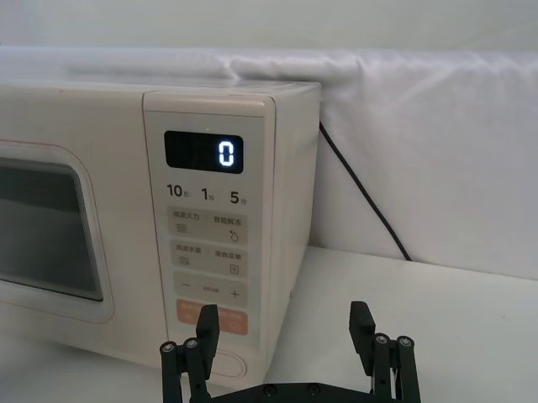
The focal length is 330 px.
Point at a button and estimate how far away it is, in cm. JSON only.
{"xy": [191, 285], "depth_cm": 24.7}
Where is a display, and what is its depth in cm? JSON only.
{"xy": [200, 151], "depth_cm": 20.6}
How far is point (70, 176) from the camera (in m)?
0.24
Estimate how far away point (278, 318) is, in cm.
30.9
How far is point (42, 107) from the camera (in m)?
0.22
